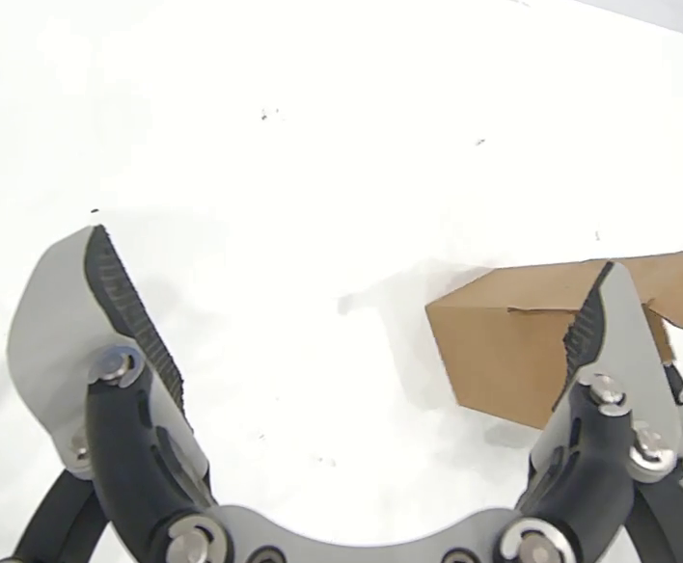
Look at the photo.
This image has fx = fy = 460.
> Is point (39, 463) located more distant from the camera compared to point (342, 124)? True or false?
false
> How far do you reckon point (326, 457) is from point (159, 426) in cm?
roughly 22.8 centimeters
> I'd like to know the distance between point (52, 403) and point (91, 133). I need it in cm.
roughly 20.4 centimeters
